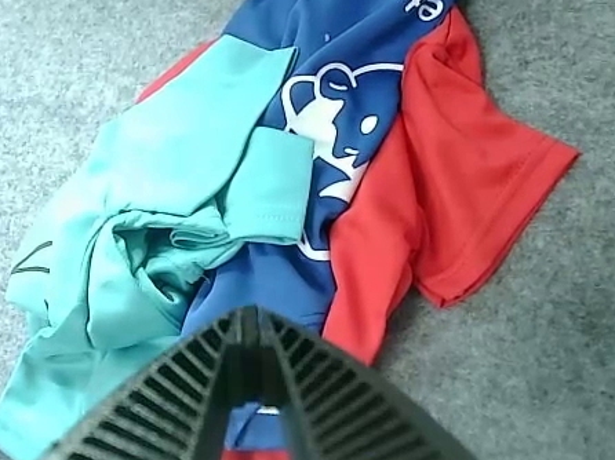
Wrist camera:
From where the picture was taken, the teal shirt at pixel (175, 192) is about 297 mm away.
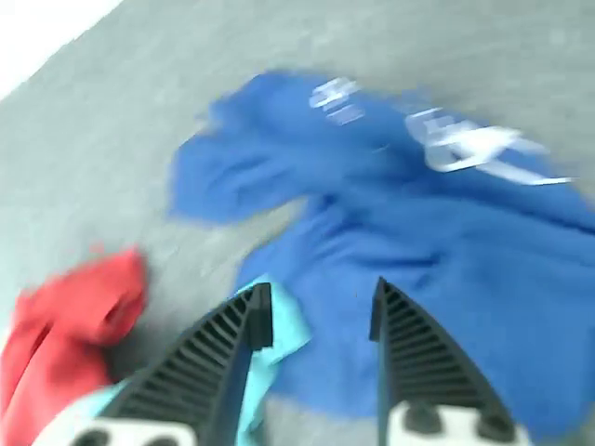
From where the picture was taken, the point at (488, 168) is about 277 mm away.
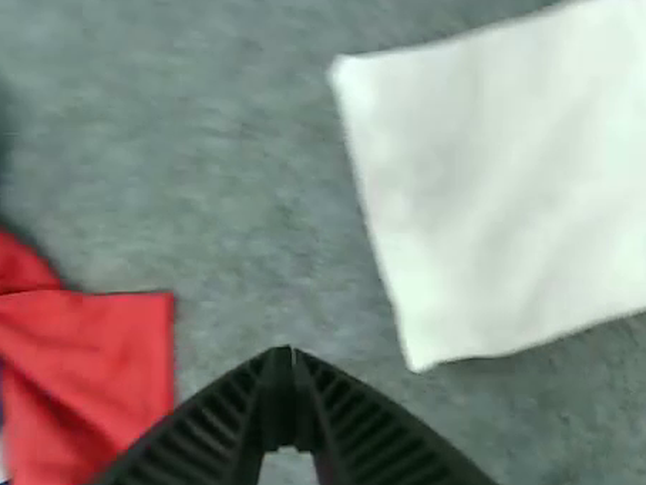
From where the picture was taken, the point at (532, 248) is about 297 mm away.
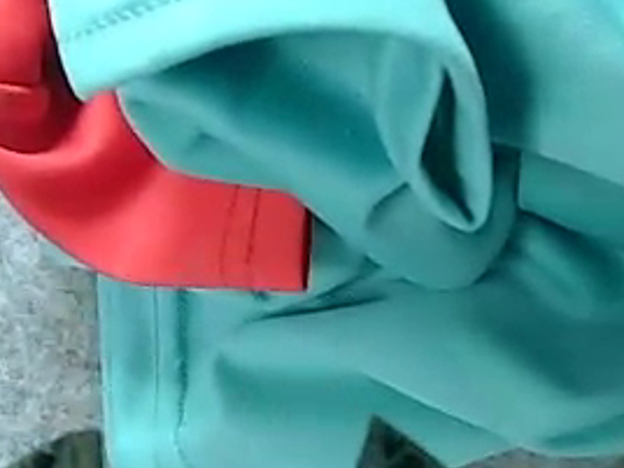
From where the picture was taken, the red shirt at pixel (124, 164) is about 222 mm away.
